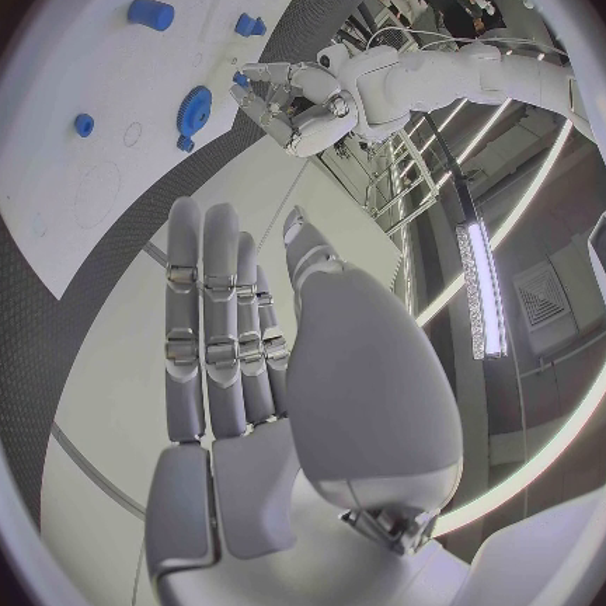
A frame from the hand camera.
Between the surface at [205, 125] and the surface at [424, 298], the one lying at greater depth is the surface at [424, 298].
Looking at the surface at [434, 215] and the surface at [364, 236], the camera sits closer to the surface at [364, 236].
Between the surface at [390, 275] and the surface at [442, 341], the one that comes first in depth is the surface at [390, 275].
